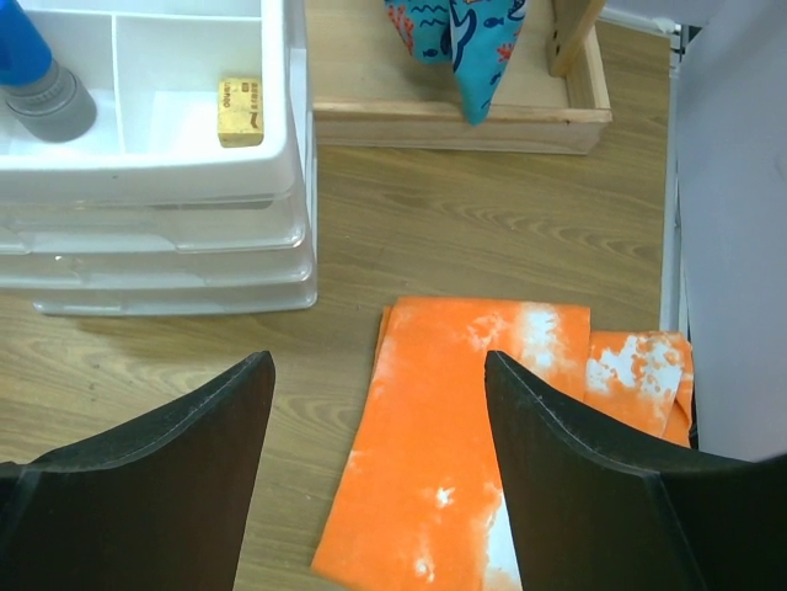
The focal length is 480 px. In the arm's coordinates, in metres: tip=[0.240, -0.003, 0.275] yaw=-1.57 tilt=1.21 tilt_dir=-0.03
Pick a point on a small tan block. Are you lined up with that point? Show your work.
Small tan block: pixel (241, 129)
Spot straight below the gripper: (361, 425)
Offset right in the image ≈ -0.062 m
Offset up in the image ≈ 0.120 m
Image right, in the arm's axes = (cos(yaw), sin(yaw)) = (cos(-1.57), sin(-1.57)) = (0.001, -1.000)
Image up, in the arm's axes = (-sin(yaw), cos(yaw)) = (1.000, 0.001)
Move = offset right * image right + offset up * image up = -0.062 * (0.001, -1.000) + 0.120 * (1.000, 0.001) = (0.120, 0.062) m
Target = tip + move = (0.240, -0.003) + (0.120, 0.062) = (0.360, 0.059) m
Distance to move = sqrt(0.120^2 + 0.062^2) = 0.135 m
Lined up (within 0.02 m)? 0.135 >= 0.02, so no
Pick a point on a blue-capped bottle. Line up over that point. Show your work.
Blue-capped bottle: pixel (44, 95)
Spot straight below the gripper: (361, 425)
Offset right in the image ≈ -0.143 m
Offset up in the image ≈ 0.122 m
Image right, in the arm's axes = (cos(yaw), sin(yaw)) = (cos(-1.57), sin(-1.57)) = (0.001, -1.000)
Image up, in the arm's axes = (-sin(yaw), cos(yaw)) = (1.000, 0.001)
Move = offset right * image right + offset up * image up = -0.143 * (0.001, -1.000) + 0.122 * (1.000, 0.001) = (0.122, 0.143) m
Target = tip + move = (0.240, -0.003) + (0.122, 0.143) = (0.362, 0.140) m
Distance to move = sqrt(0.122^2 + 0.143^2) = 0.188 m
Lined up to begin with (within 0.02 m)? 0.188 >= 0.02, so no
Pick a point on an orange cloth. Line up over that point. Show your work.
Orange cloth: pixel (419, 516)
Spot straight below the gripper: (361, 425)
Offset right in the image ≈ 0.045 m
Offset up in the image ≈ -0.066 m
Image right, in the arm's axes = (cos(yaw), sin(yaw)) = (cos(-1.57), sin(-1.57)) = (0.001, -1.000)
Image up, in the arm's axes = (-sin(yaw), cos(yaw)) = (1.000, 0.001)
Move = offset right * image right + offset up * image up = 0.045 * (0.001, -1.000) + (-0.066) * (1.000, 0.001) = (-0.066, -0.045) m
Target = tip + move = (0.240, -0.003) + (-0.066, -0.045) = (0.174, -0.048) m
Distance to move = sqrt((-0.066)^2 + (-0.045)^2) = 0.080 m
Lined up to begin with (within 0.02 m)? 0.080 >= 0.02, so no
